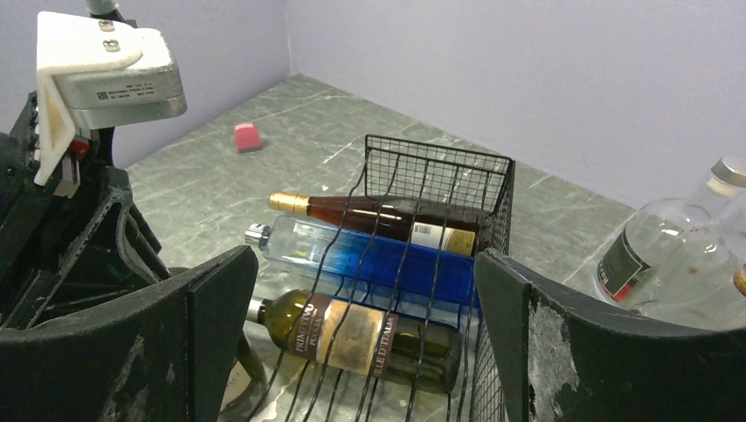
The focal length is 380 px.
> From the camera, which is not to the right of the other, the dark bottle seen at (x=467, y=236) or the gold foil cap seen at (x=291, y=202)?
the gold foil cap
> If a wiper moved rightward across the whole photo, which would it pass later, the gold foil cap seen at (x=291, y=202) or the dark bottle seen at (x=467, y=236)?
the dark bottle
